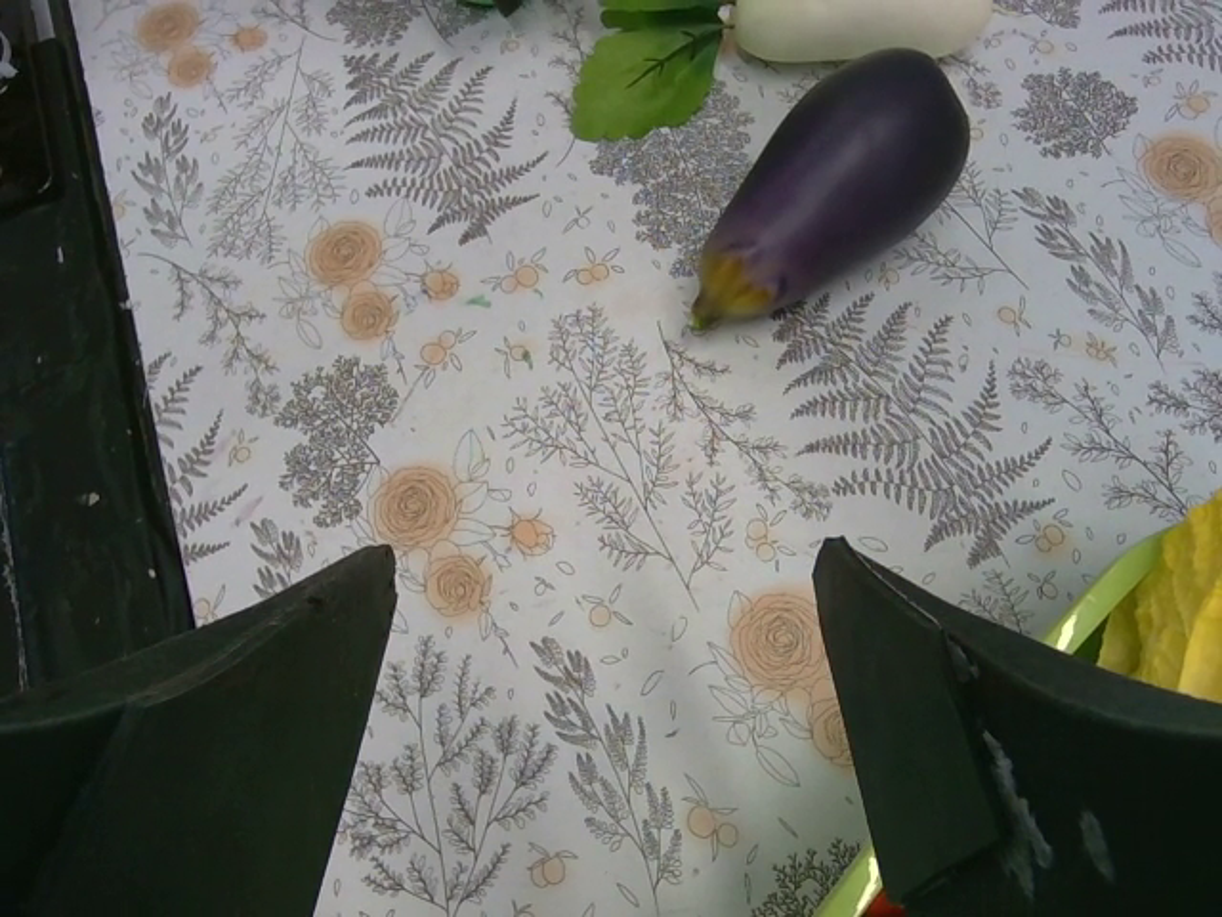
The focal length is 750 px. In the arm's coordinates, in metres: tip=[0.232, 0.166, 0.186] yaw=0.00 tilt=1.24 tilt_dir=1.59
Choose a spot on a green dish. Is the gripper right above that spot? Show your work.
Green dish: at (1079, 631)
Going straight down, the gripper lands at: (633, 663)
Offset right in the image ~ 0.139 m
Offset up in the image ~ -0.001 m
Image right, in the arm's axes = (cos(yaw), sin(yaw)) = (cos(0.00), sin(0.00)) = (1.000, 0.000)
Image up, in the arm's axes = (-sin(yaw), cos(yaw)) = (0.000, 1.000)
Move = offset right * image right + offset up * image up = 0.139 * (1.000, 0.000) + (-0.001) * (0.000, 1.000) = (0.139, -0.001) m
Target = tip + move = (0.232, 0.166) + (0.139, -0.001) = (0.371, 0.165) m
Length of the move = sqrt(0.139**2 + (-0.001)**2) = 0.139 m
Lined up (within 0.02 m)? 0.139 >= 0.02, so no
